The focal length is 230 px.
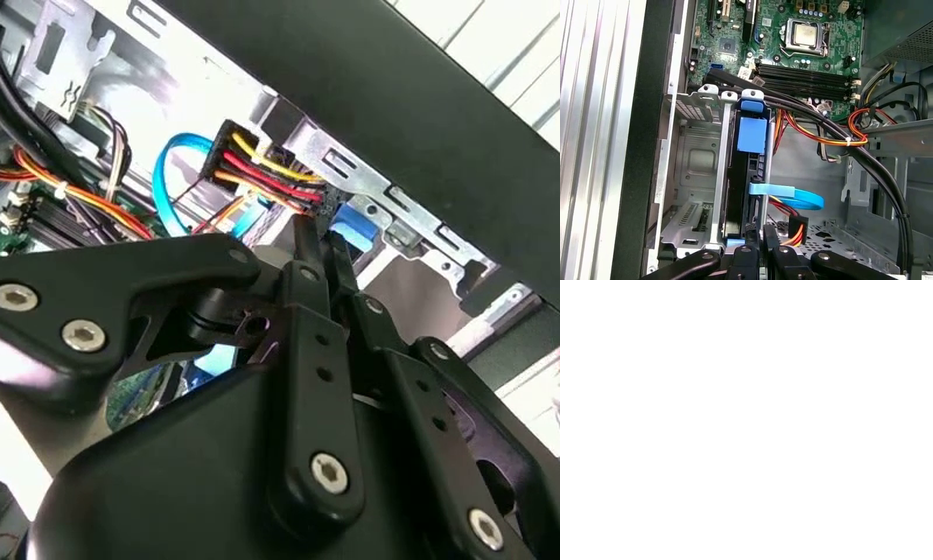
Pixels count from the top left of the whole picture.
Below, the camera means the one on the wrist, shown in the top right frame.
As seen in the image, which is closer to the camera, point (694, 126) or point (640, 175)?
point (640, 175)

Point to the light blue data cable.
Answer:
(790,195)

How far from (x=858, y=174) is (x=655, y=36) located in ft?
0.869

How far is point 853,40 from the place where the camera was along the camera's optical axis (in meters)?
0.342

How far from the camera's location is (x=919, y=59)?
0.314 meters

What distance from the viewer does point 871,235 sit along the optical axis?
0.278 metres

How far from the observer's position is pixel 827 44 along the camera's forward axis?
33.4cm

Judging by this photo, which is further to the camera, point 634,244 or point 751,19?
point 751,19

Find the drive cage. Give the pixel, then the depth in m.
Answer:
[697,175], 0.321 m

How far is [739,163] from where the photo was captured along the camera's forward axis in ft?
0.589

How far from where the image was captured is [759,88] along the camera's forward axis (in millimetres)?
252

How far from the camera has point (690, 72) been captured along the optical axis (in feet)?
1.019

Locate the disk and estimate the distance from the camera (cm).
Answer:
[745,193], 17.9 cm

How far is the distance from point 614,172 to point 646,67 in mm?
214

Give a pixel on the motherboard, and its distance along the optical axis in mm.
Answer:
(793, 52), 329 mm

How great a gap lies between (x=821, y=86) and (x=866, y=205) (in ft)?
0.555

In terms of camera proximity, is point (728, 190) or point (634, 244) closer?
point (634, 244)

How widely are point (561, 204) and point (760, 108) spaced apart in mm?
307

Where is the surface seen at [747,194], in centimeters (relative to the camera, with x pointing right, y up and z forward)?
(0.1, -4.0, 17.9)

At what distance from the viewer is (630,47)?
1.060 ft

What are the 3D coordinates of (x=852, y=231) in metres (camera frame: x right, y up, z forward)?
(0.145, -0.122, 0.313)
